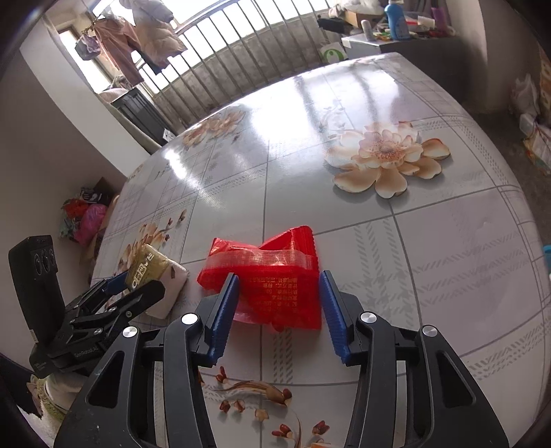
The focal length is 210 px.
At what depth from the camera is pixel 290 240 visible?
13.0cm

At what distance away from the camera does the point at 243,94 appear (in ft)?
6.156

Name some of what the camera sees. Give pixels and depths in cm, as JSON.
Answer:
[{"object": "red wrapper", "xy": [272, 279], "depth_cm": 11.2}]

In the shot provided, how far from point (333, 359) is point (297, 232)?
0.082 metres

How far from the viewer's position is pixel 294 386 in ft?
0.326

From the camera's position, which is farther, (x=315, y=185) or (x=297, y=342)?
(x=315, y=185)

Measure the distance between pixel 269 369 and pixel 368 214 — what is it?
12.3cm

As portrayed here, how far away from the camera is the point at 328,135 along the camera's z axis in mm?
199

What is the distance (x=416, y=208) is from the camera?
0.406ft

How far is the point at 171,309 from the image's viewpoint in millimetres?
169

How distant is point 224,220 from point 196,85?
7.465 feet

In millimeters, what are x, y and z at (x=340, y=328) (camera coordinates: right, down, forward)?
(22, 39, 72)

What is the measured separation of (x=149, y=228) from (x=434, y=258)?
0.330 m

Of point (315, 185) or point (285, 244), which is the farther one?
point (315, 185)

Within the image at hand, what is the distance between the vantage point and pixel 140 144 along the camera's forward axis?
1.102m

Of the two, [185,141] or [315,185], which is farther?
[185,141]

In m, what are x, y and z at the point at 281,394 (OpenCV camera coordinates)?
(-0.001, 0.102, 0.099)

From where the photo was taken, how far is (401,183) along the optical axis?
0.138 metres
